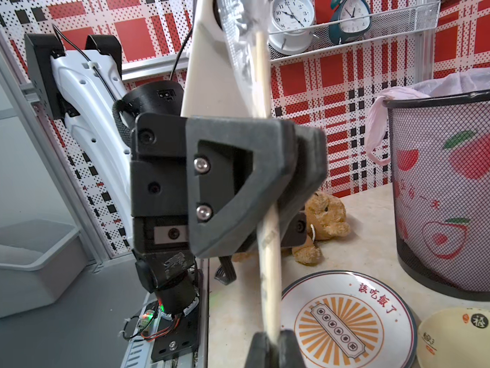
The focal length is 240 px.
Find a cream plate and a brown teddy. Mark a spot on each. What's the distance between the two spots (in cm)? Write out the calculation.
Cream plate: pixel (350, 319), depth: about 36.4 cm
Brown teddy: pixel (326, 212), depth: about 53.9 cm
Gap across the image: about 15.1 cm
Depth gap = 53.9 - 36.4 = 17.5 cm
Straight-line distance = sqrt(gap across the image^2 + depth gap^2) = sqrt(15.1^2 + 17.5^2) = 23.1 cm
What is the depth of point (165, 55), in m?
0.584
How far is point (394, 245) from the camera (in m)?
0.512
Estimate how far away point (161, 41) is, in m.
0.574
